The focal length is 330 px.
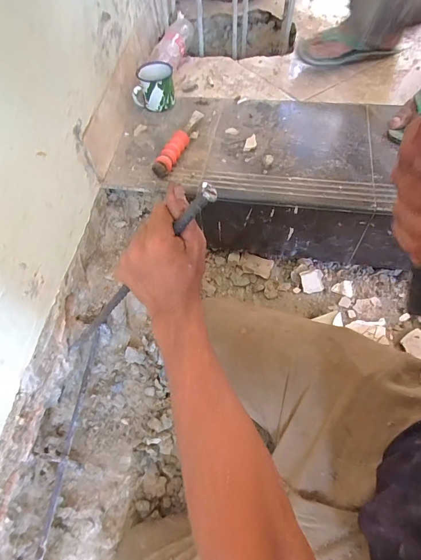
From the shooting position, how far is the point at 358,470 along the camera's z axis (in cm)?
39.9

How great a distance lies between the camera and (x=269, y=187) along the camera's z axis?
0.586 m

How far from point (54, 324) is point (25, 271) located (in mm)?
116

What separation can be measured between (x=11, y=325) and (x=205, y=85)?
26.28 inches

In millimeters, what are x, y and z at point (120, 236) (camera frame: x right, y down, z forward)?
(-175, -84, 645)

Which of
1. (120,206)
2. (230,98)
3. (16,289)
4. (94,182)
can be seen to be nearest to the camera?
(16,289)

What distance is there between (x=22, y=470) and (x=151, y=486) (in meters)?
0.210

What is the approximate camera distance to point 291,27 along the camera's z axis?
34.61 inches

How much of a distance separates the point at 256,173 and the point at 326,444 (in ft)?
1.471

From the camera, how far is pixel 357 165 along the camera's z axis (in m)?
0.602

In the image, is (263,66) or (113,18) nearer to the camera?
(113,18)

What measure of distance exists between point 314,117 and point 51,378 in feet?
2.269

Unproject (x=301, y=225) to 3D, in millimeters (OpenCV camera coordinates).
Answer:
(167, -99, 611)

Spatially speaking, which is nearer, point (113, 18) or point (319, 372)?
point (319, 372)

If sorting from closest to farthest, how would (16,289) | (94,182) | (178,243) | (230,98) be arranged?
(178,243), (16,289), (94,182), (230,98)

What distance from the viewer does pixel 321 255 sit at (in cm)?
67.5

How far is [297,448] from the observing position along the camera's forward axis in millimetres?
419

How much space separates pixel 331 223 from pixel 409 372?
0.903ft

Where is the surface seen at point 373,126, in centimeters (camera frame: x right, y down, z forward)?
(32.1, -30.4, 65.8)

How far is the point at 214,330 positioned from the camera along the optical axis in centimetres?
48.4

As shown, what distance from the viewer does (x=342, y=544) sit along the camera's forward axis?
383mm

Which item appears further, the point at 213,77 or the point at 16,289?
the point at 213,77

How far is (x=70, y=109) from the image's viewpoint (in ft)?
1.622
